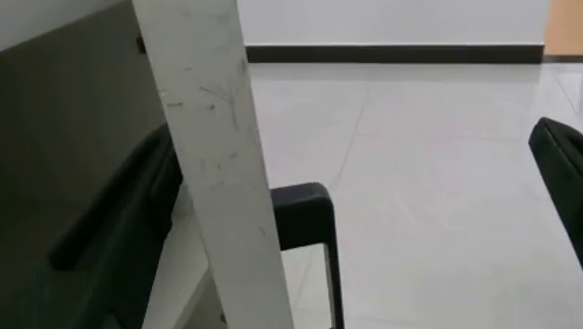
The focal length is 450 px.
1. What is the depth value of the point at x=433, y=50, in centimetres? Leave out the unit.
172.1
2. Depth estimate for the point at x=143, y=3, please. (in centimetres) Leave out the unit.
8.2
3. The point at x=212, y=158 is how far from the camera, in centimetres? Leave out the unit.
9.7
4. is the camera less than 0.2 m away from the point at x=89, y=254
Yes.
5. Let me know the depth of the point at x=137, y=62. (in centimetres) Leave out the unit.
47.3
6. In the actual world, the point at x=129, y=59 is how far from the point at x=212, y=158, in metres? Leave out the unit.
0.418
